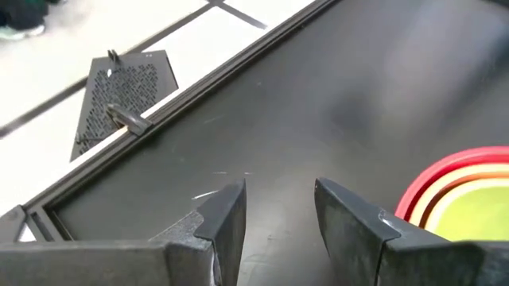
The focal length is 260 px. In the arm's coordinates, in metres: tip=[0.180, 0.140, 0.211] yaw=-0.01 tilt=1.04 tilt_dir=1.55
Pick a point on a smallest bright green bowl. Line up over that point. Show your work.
Smallest bright green bowl: at (469, 215)
Going straight down, the gripper lands: below the picture
Offset right in the picture ≈ 0.169 m
Offset up in the picture ≈ 0.035 m
Picture right, in the arm's axes = (cos(yaw), sin(yaw)) = (cos(-0.01), sin(-0.01)) = (1.000, -0.010)
Picture up, in the arm's axes = (-sin(yaw), cos(yaw)) = (0.010, 1.000)
Move = offset right × picture right + offset up × picture up = 0.169 × (1.000, -0.010) + 0.035 × (0.010, 1.000) = (0.169, 0.033) m
Goal = tip + move = (0.180, 0.140) + (0.169, 0.033) = (0.349, 0.173) m
Distance to move = √(0.169² + 0.033²) = 0.172 m
Lined up already (within 0.02 m)? 0.172 ≥ 0.02, so no
